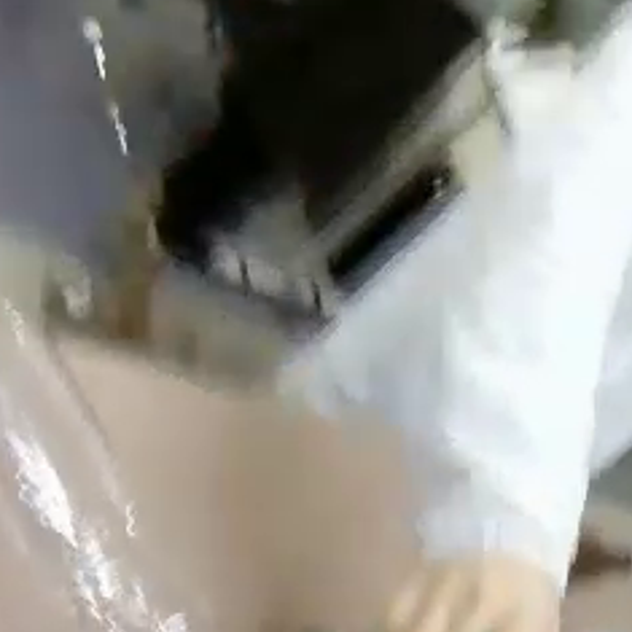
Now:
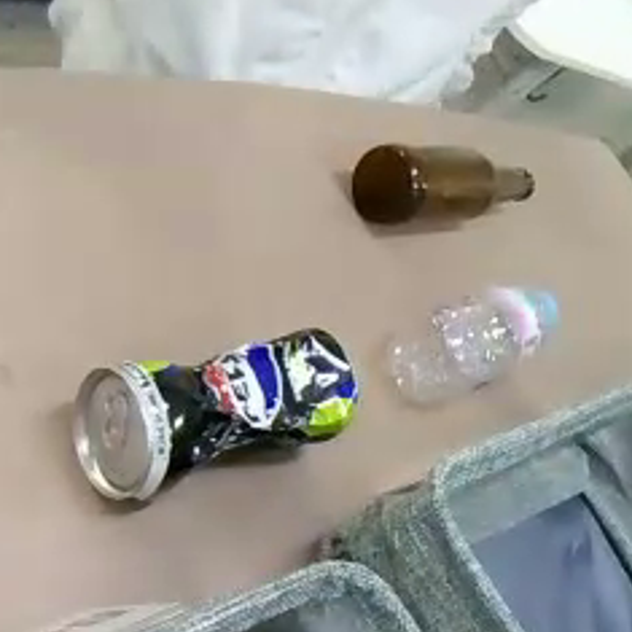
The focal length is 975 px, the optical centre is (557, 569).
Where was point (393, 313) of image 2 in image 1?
out of view
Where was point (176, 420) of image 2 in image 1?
out of view
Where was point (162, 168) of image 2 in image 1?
[367, 505]
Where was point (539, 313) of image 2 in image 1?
out of view
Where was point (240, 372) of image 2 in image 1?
out of view
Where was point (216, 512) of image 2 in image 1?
out of view
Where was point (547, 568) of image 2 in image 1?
out of view
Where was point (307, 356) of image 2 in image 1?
out of view
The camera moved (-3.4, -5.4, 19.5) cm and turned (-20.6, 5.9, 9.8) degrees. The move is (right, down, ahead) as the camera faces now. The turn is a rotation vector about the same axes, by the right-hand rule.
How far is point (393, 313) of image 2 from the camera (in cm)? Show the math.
Same point in image 1: out of view, so can't triangulate
Estimated depth ≈ 58.8 cm
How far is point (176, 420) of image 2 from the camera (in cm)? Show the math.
Same point in image 1: out of view, so can't triangulate
Estimated depth ≈ 35.8 cm
